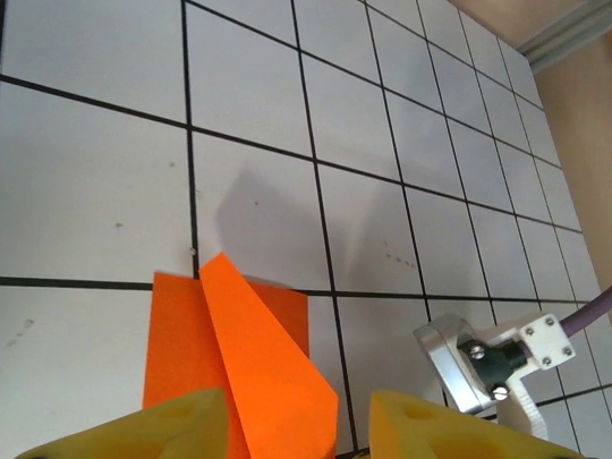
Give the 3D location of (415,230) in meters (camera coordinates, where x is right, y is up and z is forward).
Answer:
(0.093, -0.001, 0.385)

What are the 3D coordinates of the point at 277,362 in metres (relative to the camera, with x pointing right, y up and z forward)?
(-0.015, -0.066, 0.221)

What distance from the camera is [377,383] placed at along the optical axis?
0.298 meters

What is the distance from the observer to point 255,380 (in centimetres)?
22.1

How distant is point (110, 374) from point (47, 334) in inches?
1.28

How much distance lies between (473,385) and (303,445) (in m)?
0.084

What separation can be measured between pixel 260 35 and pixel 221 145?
0.364 feet

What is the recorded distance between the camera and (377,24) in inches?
18.19

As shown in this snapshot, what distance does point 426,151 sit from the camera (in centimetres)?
43.9

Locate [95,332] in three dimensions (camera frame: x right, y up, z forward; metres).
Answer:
(-0.096, -0.047, 0.199)

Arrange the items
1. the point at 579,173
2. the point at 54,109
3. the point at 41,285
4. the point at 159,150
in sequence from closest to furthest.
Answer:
1. the point at 41,285
2. the point at 54,109
3. the point at 159,150
4. the point at 579,173

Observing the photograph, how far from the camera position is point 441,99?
1.630 feet

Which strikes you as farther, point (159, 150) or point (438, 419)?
point (159, 150)

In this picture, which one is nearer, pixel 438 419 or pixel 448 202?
pixel 438 419

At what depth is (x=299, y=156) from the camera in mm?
324

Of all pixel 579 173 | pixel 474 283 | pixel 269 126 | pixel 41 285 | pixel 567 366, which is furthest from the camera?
pixel 579 173

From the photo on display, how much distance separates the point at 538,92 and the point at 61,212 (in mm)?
784

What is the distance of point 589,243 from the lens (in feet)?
2.172

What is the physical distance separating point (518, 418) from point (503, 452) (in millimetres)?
145

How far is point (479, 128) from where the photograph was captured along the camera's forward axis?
21.01 inches

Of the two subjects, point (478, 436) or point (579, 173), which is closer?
point (478, 436)

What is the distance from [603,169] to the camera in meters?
0.674

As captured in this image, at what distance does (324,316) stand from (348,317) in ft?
0.070
